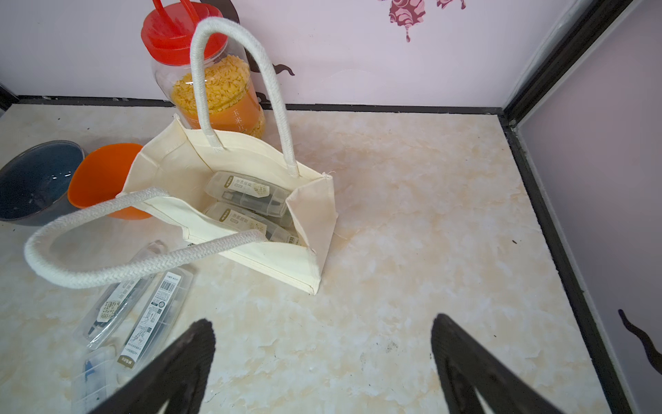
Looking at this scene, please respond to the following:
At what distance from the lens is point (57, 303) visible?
345mm

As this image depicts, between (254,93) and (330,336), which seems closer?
(330,336)

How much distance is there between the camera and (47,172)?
0.413 m

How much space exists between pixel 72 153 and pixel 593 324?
0.864m

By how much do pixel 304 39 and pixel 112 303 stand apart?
511 millimetres

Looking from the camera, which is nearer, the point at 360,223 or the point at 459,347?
the point at 459,347

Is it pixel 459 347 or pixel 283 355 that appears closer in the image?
pixel 459 347

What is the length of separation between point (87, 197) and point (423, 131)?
23.57 inches

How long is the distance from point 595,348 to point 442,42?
0.502 meters

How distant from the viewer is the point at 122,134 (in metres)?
0.489

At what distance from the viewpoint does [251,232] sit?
0.689 ft

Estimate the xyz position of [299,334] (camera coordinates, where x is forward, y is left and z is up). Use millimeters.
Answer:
(319, 32, -173)

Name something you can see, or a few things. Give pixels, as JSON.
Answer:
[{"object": "dark blue bowl", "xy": [35, 179]}]

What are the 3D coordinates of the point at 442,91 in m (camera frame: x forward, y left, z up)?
(0.513, -0.264, 0.222)

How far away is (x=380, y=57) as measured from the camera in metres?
0.467

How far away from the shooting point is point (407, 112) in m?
0.524

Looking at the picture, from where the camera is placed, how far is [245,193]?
0.355 meters

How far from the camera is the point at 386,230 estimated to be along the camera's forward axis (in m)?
0.383
